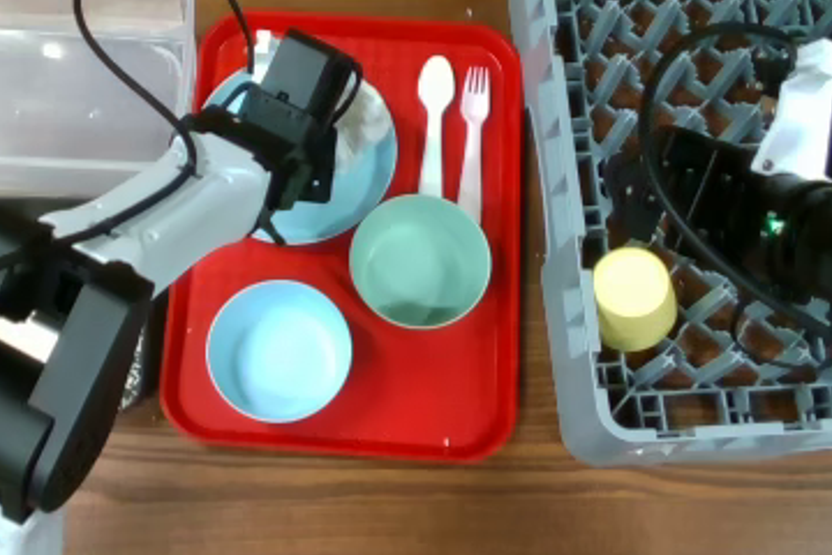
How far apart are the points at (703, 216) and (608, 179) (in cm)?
8.9
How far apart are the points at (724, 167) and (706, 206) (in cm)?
2.4
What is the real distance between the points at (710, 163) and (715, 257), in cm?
5.5
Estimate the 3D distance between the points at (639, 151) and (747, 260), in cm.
9.3
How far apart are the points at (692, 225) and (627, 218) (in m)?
0.04
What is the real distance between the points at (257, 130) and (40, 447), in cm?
27.5
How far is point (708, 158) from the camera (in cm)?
58.1
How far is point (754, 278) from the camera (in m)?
0.61
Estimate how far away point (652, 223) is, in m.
0.61
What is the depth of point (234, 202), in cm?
62.6
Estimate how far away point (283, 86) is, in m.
0.72
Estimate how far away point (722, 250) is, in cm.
59.6
